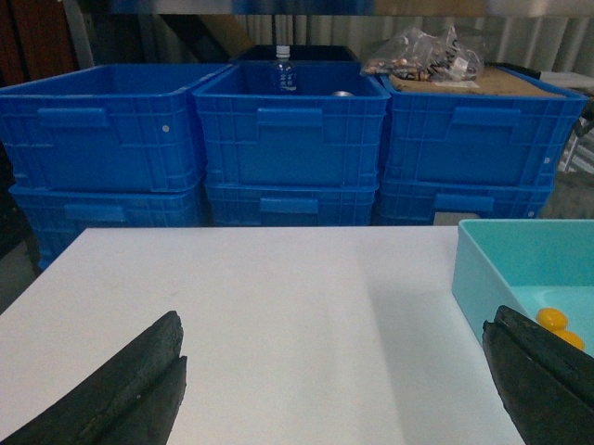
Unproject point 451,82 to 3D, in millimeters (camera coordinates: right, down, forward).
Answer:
(297, -307, 764)

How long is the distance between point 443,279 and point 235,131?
0.389 meters

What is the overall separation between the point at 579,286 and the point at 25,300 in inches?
28.14

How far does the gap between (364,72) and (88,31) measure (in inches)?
26.84

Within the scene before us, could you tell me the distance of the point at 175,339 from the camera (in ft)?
0.312

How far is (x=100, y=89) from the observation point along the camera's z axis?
83.4cm

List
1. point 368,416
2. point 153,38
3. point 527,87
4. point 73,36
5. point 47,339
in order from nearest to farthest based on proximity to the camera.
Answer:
point 368,416, point 47,339, point 527,87, point 73,36, point 153,38

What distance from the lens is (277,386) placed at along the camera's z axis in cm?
36.5

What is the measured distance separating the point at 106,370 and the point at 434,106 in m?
0.636

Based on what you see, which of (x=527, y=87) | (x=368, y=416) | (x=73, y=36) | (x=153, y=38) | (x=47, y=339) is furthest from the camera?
(x=153, y=38)

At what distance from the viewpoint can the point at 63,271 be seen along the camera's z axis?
20.57 inches

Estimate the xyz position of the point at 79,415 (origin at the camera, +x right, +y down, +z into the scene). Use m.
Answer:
(-0.040, 0.033, 0.067)

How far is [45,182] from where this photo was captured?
2.030 ft

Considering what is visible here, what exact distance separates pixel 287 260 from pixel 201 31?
108.8 centimetres

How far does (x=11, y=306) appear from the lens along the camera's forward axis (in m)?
0.462

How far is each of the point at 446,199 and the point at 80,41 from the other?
91.4 cm

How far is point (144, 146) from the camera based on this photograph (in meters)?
0.575

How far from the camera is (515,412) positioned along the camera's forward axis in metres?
0.094

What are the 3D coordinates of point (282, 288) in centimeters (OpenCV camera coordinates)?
(-3.1, 7.5, 49.7)

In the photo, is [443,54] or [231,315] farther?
[443,54]

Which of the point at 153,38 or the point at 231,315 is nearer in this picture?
the point at 231,315

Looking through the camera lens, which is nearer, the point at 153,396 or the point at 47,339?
the point at 153,396

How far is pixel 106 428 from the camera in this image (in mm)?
68
